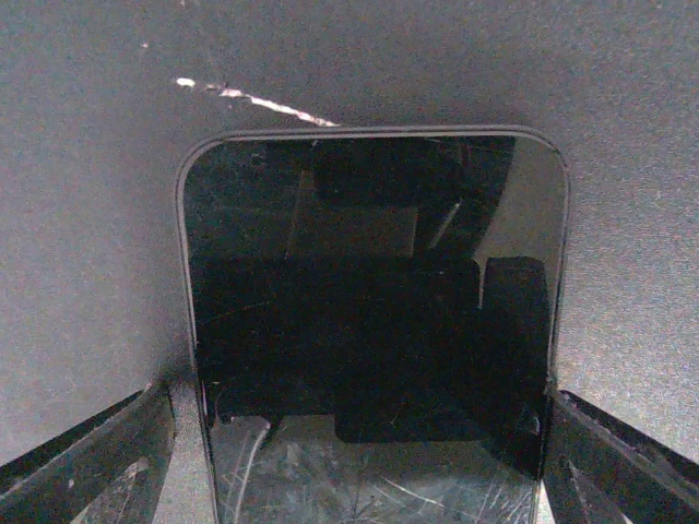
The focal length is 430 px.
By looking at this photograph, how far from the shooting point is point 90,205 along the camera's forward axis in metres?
0.084

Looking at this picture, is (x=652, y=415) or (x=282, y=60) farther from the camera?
(x=652, y=415)

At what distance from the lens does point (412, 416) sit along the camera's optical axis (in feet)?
0.279

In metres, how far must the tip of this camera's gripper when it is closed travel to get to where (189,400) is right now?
0.037

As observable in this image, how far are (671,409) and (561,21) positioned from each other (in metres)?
0.087

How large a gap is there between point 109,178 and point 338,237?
1.81 inches

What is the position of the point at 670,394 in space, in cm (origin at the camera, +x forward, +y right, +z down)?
(9.5, 7.2, 2.9)

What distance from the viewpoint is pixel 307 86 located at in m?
0.078

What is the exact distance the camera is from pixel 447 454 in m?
0.087

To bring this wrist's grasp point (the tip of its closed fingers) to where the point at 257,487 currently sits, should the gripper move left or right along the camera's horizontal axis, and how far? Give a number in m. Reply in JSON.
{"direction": "left", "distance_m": 0.020}

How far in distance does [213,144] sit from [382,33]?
0.036 meters

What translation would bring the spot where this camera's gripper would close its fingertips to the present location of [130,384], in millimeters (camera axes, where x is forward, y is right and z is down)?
(0, -50, -6)

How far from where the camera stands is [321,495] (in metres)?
0.089

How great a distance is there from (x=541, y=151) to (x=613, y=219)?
0.072ft

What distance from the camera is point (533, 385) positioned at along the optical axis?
8.5cm

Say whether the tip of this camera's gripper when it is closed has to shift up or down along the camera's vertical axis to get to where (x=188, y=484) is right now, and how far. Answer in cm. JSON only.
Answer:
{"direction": "down", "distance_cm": 2.0}

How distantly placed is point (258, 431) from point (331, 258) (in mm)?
38

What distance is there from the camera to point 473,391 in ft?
0.279

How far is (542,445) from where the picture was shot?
90 mm

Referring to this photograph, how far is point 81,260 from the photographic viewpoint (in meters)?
0.088

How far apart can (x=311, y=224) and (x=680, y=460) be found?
68mm

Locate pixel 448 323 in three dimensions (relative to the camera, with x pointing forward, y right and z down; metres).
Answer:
(0.083, 0.019, 0.011)

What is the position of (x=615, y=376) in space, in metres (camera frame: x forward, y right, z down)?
(0.094, 0.059, 0.024)
